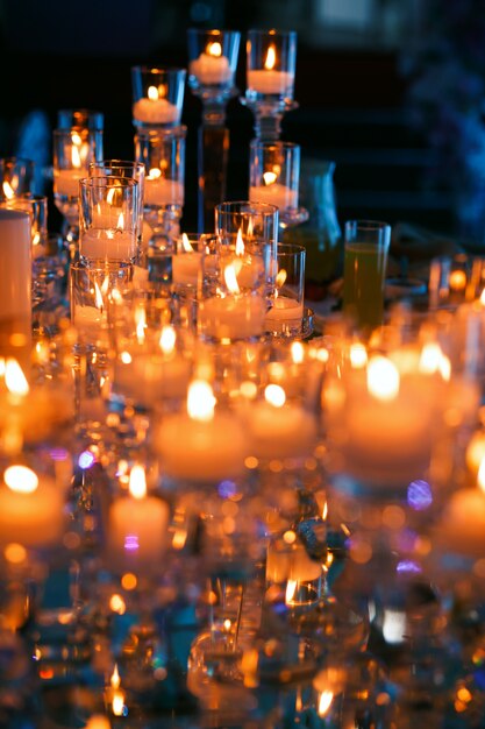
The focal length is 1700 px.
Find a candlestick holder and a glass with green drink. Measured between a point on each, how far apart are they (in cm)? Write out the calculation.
Candlestick holder: pixel (213, 100), depth: about 253.3 cm
Glass with green drink: pixel (365, 271), depth: about 227.9 cm
Offset across the image: about 34.0 cm
Depth offset = 253.3 - 227.9 = 25.4 cm
Distance = sqrt(offset across the image^2 + depth offset^2) = sqrt(34.0^2 + 25.4^2) = 42.4 cm
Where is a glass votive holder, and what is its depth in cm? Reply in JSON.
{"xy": [163, 181], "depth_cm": 237.9}
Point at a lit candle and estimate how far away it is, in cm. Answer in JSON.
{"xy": [137, 526], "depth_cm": 152.9}
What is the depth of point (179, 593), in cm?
152.0
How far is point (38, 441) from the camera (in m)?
1.60
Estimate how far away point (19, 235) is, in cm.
199.6
